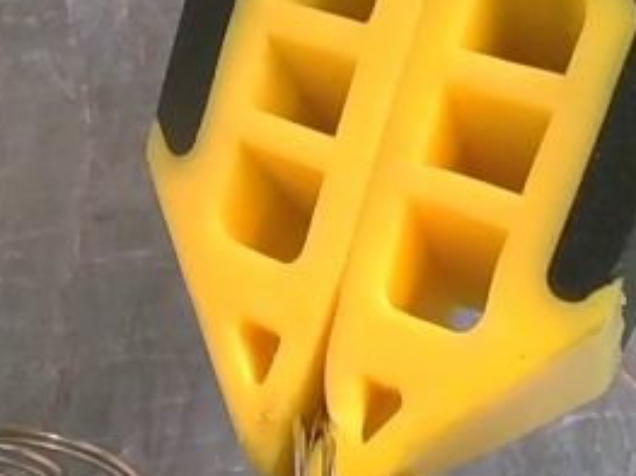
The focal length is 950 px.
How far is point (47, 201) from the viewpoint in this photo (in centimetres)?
36.2

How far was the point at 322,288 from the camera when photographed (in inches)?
3.63

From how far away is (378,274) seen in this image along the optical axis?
9.0 cm

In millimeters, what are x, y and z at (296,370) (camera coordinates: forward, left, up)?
(94, 2, -13)

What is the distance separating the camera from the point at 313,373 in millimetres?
94

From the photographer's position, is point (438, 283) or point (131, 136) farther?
point (131, 136)

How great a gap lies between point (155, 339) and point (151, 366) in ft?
0.034

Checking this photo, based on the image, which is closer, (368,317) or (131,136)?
(368,317)

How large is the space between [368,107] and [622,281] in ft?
0.092

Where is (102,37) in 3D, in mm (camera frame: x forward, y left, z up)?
(424, 97, 90)

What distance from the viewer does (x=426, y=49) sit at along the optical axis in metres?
0.089

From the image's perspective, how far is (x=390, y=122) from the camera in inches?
3.55

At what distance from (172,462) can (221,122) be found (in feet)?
0.707

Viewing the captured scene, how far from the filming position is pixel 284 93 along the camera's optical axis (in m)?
0.099

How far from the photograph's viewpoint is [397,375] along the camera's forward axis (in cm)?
9.0

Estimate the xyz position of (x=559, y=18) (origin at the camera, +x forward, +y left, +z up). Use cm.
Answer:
(8.9, -2.3, 2.1)

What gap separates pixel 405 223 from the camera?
3.54 inches

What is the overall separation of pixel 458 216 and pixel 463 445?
0.95 inches

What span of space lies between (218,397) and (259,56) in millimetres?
226
